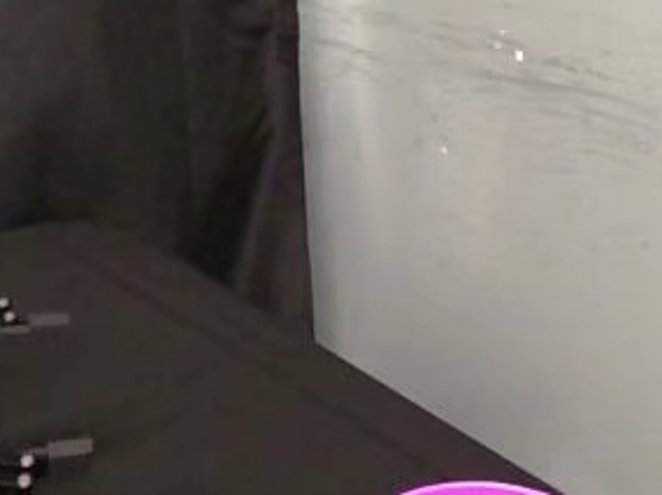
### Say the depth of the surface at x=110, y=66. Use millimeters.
That's 882 mm.

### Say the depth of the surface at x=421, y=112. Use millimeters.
That's 977 mm.

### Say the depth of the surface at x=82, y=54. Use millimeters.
That's 865 mm.

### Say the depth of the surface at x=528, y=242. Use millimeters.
That's 903 mm.

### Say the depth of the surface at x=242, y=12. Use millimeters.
That's 949 mm.

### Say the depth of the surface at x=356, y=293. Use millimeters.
That's 1140 mm.

